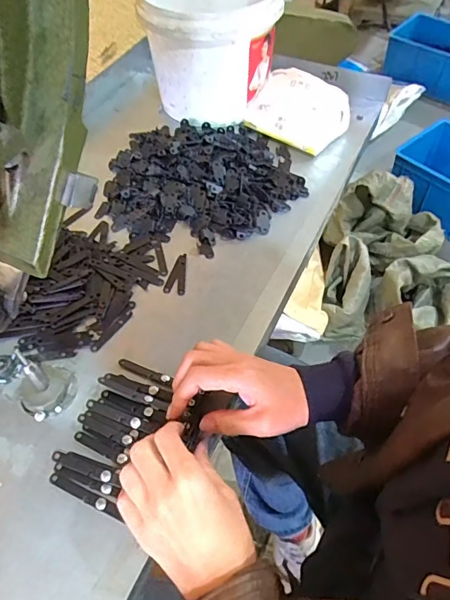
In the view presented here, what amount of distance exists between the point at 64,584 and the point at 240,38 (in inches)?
23.02

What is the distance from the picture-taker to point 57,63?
257 millimetres

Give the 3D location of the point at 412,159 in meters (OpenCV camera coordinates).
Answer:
(0.642, -0.482, 1.594)

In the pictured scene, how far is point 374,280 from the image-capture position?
1459mm

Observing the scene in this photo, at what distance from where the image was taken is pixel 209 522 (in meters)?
0.306

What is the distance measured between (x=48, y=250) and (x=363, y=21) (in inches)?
107.19

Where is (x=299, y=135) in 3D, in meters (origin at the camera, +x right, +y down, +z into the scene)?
(0.098, -0.217, 0.611)

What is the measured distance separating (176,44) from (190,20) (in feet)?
0.116

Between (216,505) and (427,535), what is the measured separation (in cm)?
13.0

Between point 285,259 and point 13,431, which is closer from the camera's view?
point 13,431

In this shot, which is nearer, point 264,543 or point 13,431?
point 13,431

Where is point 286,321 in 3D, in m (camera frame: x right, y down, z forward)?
(0.166, 0.059, 1.278)

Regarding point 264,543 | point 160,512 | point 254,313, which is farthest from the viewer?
point 264,543

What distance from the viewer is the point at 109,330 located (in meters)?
0.462

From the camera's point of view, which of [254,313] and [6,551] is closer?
[6,551]

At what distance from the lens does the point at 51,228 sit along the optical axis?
0.291m

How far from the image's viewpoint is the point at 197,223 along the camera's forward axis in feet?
1.779

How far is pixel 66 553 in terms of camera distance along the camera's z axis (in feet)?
1.136

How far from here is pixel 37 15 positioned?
0.250 metres

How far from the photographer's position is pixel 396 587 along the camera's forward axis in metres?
0.252

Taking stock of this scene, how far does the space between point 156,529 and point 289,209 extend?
0.381 m

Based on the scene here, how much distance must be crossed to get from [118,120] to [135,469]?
1.731 feet

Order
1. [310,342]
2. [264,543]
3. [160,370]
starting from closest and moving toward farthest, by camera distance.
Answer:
1. [160,370]
2. [264,543]
3. [310,342]
